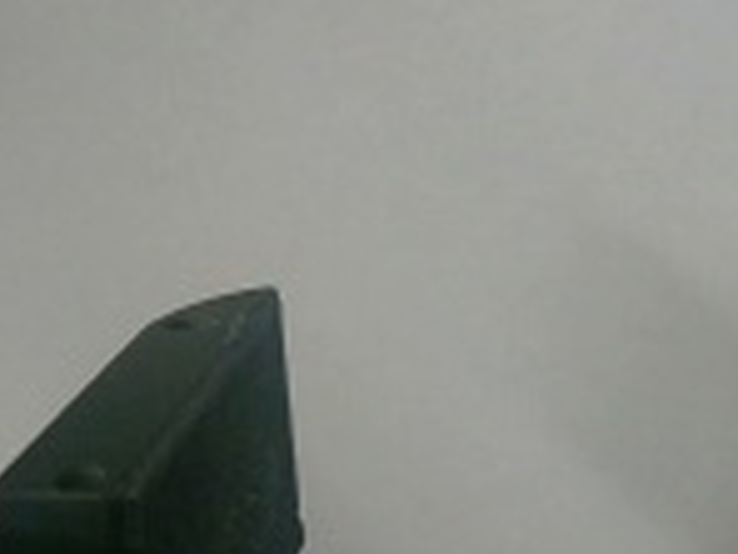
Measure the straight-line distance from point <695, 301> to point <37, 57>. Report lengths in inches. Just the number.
5.6

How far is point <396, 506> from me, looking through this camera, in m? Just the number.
0.151

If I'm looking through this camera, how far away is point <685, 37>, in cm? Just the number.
16.4

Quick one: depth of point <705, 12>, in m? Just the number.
0.164

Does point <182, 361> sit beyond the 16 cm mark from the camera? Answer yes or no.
No.

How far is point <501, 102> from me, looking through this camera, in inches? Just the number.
6.8

